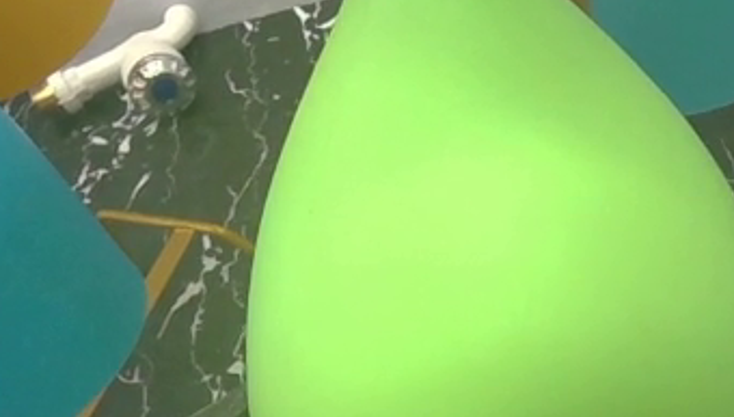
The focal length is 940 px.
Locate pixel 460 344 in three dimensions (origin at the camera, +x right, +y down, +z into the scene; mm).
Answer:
(9, 14, 93)

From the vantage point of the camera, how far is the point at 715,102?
23.1 centimetres

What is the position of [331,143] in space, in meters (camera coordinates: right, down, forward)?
(-0.003, -0.007, 0.106)

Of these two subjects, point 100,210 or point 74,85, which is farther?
point 74,85

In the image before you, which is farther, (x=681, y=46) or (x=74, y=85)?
(x=74, y=85)

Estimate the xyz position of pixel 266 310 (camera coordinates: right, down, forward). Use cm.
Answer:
(-1.1, 1.2, 11.2)

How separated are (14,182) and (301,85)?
0.372 metres

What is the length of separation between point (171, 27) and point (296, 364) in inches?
21.32

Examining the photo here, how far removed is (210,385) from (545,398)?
38.1 cm

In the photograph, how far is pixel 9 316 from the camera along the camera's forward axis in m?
0.208

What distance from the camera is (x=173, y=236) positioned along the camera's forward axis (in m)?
0.525

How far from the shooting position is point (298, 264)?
10.6cm

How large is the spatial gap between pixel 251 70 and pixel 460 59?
1.678ft

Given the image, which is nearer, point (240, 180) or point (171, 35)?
point (240, 180)

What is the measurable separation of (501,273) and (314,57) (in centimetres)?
51.0

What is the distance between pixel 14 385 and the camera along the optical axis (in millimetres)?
212

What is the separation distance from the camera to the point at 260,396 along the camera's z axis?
4.50 inches

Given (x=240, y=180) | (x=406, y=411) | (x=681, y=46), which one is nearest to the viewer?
(x=406, y=411)

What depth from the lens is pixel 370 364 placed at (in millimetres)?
97

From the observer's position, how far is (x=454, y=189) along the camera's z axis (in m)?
0.096

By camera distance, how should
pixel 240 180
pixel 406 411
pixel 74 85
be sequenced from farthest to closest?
pixel 74 85, pixel 240 180, pixel 406 411

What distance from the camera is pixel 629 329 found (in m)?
0.091
